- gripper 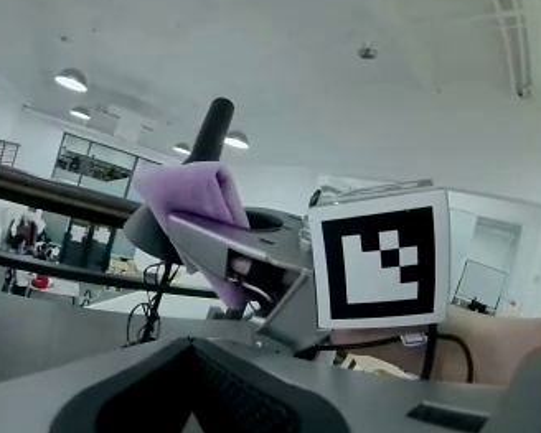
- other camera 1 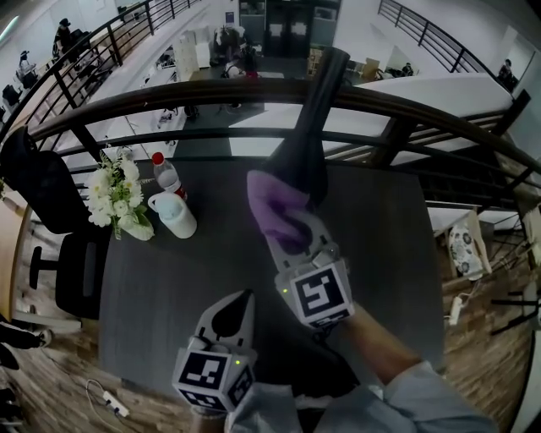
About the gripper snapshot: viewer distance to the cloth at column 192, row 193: 0.18m
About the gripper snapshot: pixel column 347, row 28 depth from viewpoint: 2.62m
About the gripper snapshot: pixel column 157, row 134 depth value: 5.88m
